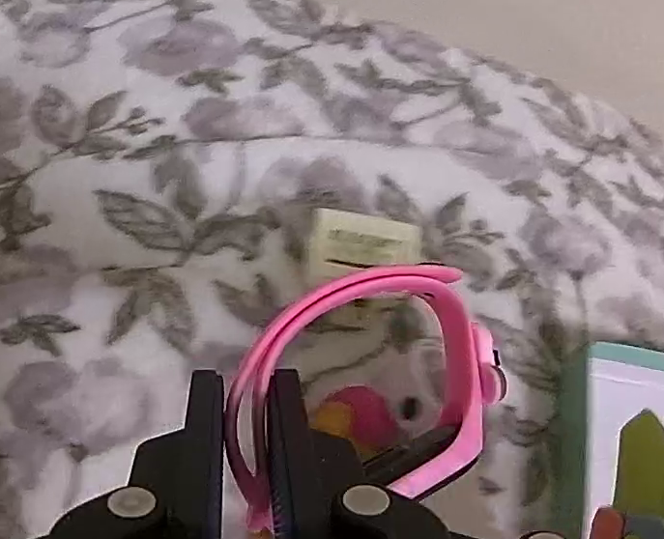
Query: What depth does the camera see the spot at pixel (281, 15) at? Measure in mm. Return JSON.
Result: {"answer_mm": 394}
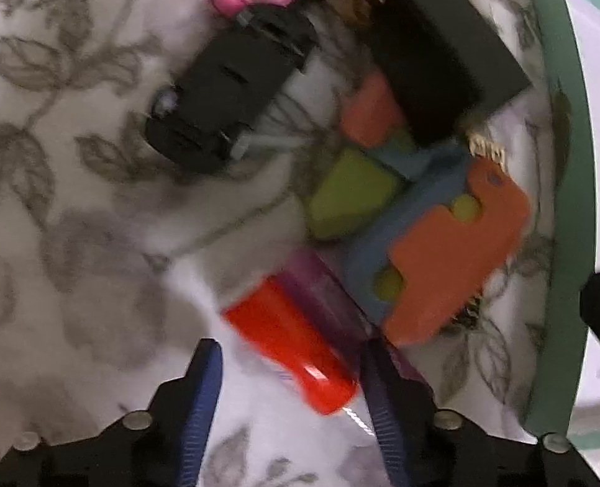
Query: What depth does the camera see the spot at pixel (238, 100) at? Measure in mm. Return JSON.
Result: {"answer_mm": 118}
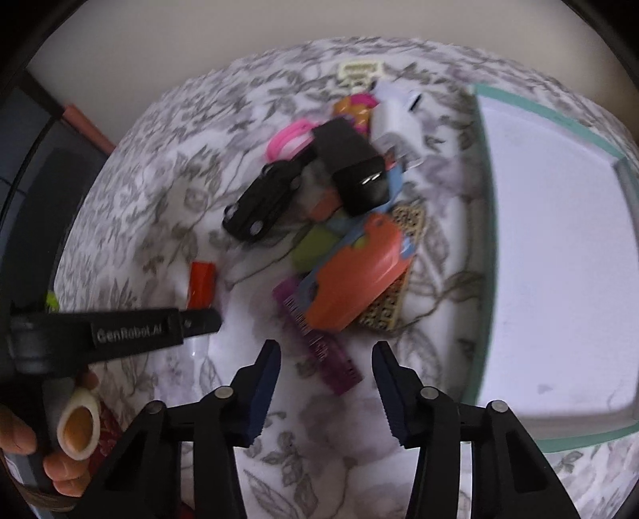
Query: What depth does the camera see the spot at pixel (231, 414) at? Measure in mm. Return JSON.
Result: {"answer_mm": 65}
